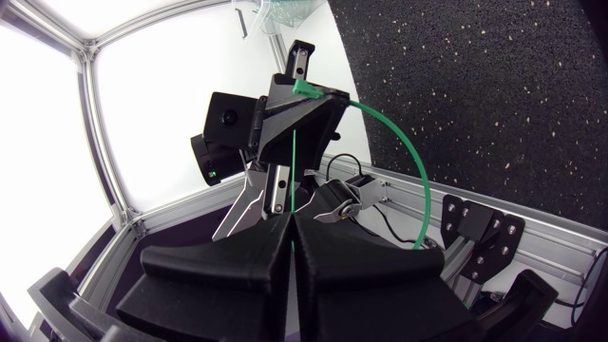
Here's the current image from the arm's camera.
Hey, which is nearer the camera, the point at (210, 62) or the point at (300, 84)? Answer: the point at (300, 84)
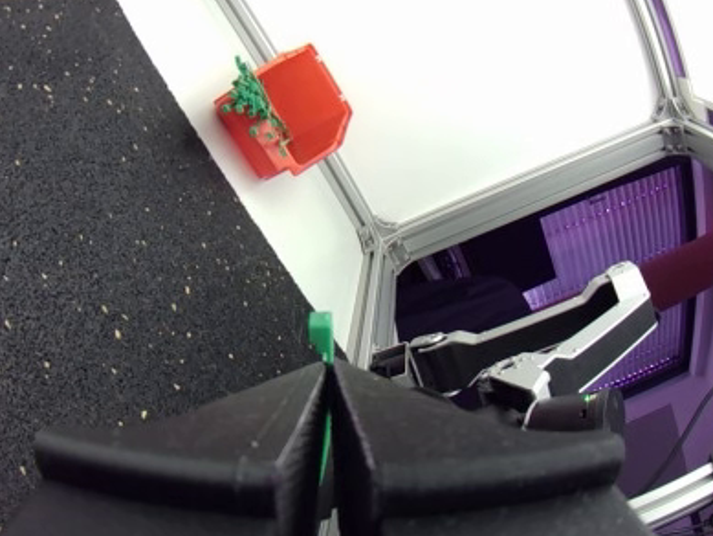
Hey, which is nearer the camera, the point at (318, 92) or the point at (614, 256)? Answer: the point at (318, 92)
